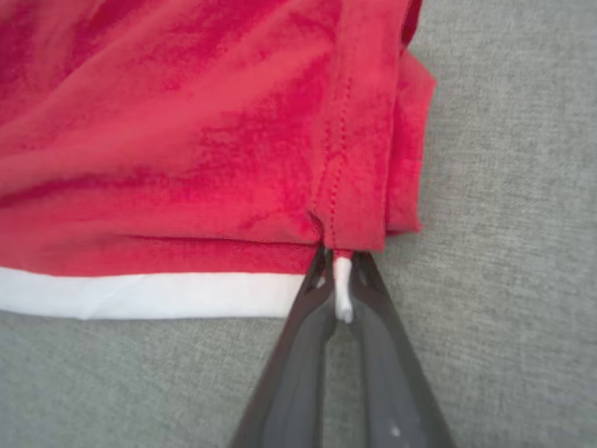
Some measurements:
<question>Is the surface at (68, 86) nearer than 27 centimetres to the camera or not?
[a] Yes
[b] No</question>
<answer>[a] Yes</answer>
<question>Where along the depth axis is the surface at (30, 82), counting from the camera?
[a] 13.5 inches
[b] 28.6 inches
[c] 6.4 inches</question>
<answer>[c] 6.4 inches</answer>
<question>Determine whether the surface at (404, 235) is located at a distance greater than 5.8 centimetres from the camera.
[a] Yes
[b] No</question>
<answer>[a] Yes</answer>
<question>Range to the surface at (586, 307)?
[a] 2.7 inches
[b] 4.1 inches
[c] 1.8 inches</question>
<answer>[a] 2.7 inches</answer>
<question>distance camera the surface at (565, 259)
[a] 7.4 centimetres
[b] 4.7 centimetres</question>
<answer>[a] 7.4 centimetres</answer>
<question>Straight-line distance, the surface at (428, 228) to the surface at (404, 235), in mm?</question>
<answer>7 millimetres</answer>
